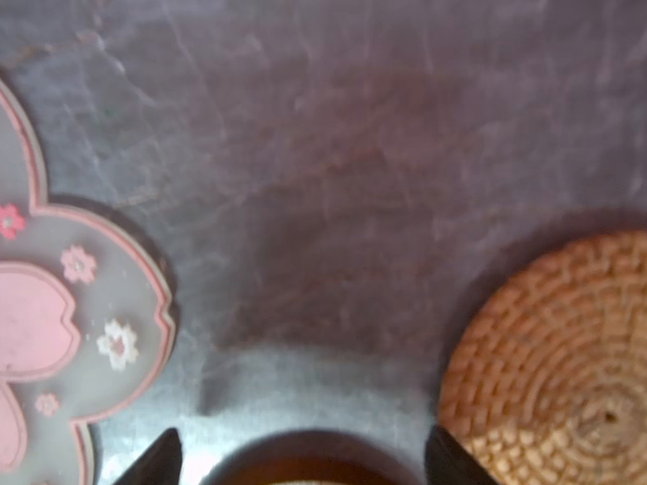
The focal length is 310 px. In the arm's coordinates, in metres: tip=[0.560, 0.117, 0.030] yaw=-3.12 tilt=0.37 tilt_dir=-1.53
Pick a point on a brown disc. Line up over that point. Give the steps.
Brown disc: pixel (597, 387)
Spot straight below the gripper: (300, 428)
Offset right in the image ≈ 0.093 m
Offset up in the image ≈ 0.017 m
Image right, in the arm's axes = (cos(yaw), sin(yaw)) = (cos(-3.12), sin(-3.12)) = (-1.000, -0.022)
Image up, in the arm's axes = (-sin(yaw), cos(yaw)) = (0.022, -1.000)
Move = offset right × image right + offset up × image up = 0.093 × (-1.000, -0.022) + 0.017 × (0.022, -1.000) = (-0.093, -0.019) m
Goal = tip + move = (0.560, 0.117) + (-0.093, -0.019) = (0.467, 0.098) m
Distance to move = √((-0.093)² + (-0.019)²) = 0.095 m
Already lined up (within 0.02 m)? 0.095 ≥ 0.02, so no
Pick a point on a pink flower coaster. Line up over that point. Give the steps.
Pink flower coaster: pixel (6, 350)
Spot straight below the gripper: (300, 428)
Offset right in the image ≈ -0.096 m
Offset up in the image ≈ 0.025 m
Image right, in the arm's axes = (cos(yaw), sin(yaw)) = (cos(-3.12), sin(-3.12)) = (-1.000, -0.022)
Image up, in the arm's axes = (-sin(yaw), cos(yaw)) = (0.022, -1.000)
Move = offset right × image right + offset up × image up = -0.096 × (-1.000, -0.022) + 0.025 × (0.022, -1.000) = (0.097, -0.023) m
Goal = tip + move = (0.560, 0.117) + (0.097, -0.023) = (0.657, 0.094) m
Distance to move = √(0.097² + (-0.023)²) = 0.100 m
Already lined up (within 0.02 m)? 0.100 ≥ 0.02, so no
